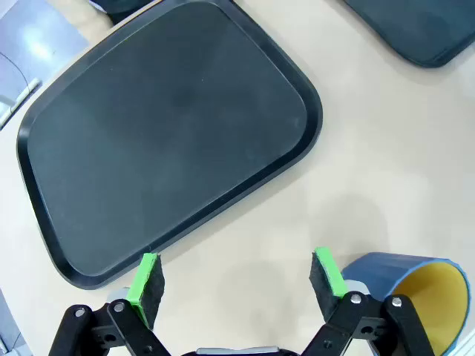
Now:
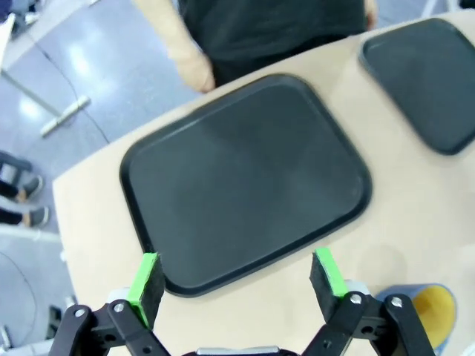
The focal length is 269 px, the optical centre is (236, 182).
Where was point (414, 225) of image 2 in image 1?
[393, 163]
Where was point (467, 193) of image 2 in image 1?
[462, 117]
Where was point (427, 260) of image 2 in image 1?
[417, 212]
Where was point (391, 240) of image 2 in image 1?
[361, 187]
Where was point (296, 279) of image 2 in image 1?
[224, 253]
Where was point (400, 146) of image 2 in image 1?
[360, 57]
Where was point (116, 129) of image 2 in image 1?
hidden
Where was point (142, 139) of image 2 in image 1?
[37, 102]
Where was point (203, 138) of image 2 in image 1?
[97, 83]
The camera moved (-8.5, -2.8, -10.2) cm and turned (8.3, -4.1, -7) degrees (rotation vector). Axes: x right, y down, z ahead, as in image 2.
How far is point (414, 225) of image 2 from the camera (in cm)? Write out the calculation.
Match in image 1: (393, 163)
Lens distortion: too large to triangulate
Depth ≈ 33.1 cm
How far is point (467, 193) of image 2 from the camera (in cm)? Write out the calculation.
Match in image 1: (462, 117)
Lens distortion: too large to triangulate
Depth ≈ 32.7 cm
